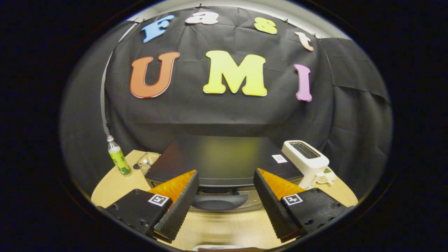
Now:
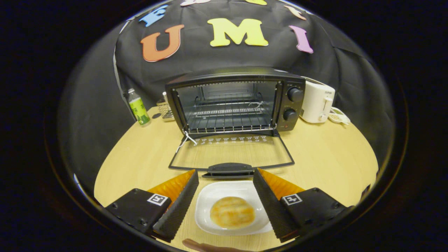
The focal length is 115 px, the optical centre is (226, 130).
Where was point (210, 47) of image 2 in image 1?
[202, 93]
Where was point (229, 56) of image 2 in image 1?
[221, 109]
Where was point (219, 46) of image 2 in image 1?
[213, 93]
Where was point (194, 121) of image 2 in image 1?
hidden
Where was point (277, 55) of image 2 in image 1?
[273, 109]
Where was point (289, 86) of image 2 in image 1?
hidden
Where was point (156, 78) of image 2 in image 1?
[140, 120]
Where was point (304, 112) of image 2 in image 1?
hidden
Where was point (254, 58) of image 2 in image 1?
[249, 113]
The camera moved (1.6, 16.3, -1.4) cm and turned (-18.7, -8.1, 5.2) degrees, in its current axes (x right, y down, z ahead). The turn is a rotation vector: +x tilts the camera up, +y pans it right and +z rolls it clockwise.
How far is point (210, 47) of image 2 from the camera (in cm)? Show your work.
Same point in image 1: (202, 93)
Lens distortion: too large to triangulate
Depth by eye: about 44.5 cm
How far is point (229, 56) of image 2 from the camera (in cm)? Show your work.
Same point in image 1: (221, 109)
Lens distortion: too large to triangulate
Depth by eye: about 48.0 cm
